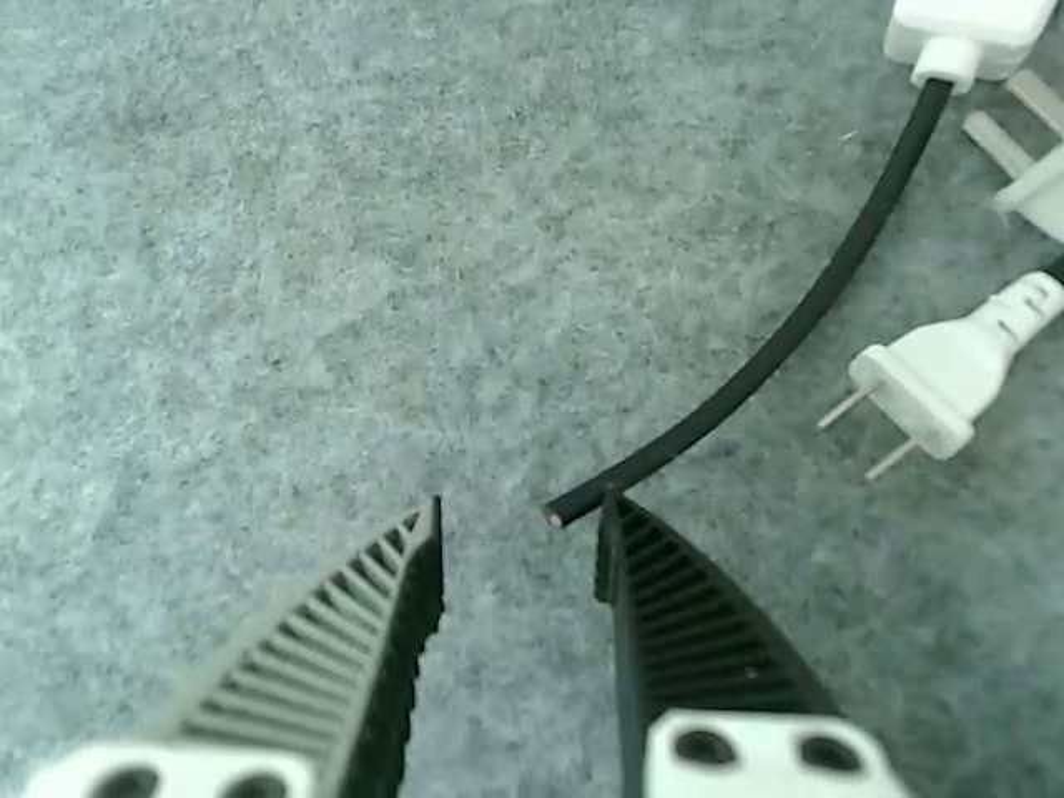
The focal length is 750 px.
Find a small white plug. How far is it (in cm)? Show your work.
Location: (940, 374)
Opposite edges: (927, 326), (973, 426)
Size in the image = sqrt((973 - 927)^2 + (426 - 326)^2) = 110 px
Real size ≈ 2.0 cm
Depth = focal length * real size / size in the image = 750 * 2.0 / 110 = 13.6 cm
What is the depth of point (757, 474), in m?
0.151
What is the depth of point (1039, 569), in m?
0.139
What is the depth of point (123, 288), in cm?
19.1
